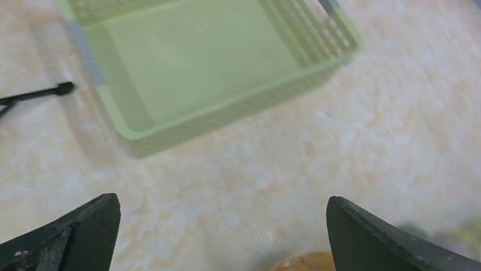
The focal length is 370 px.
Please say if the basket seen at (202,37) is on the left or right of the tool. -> Left!
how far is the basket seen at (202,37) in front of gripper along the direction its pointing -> 35.0 centimeters along the approach axis.
